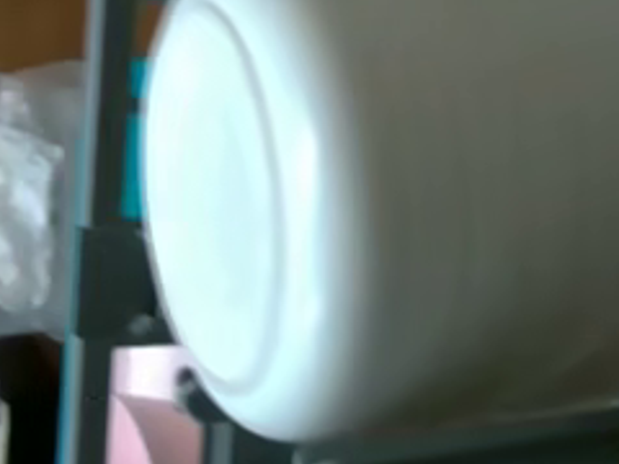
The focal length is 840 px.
[request] the spot at (x=377, y=55) or the spot at (x=37, y=24) nearer to camera
[reply] The spot at (x=377, y=55).
[request] is the spot at (x=91, y=390) nearer to camera compared to the spot at (x=519, y=19)
[reply] No.
[request] What distance separates the spot at (x=58, y=390) from the camera, in inches? A rough figure will do.
[reply] 24 inches.
[request] What's the range from the camera to the spot at (x=457, y=122), in inches? A rough figure will do.
[reply] 3 inches.
[request] How far does the camera sit from the spot at (x=272, y=6), in inches? A rough figure will do.
[reply] 3 inches.
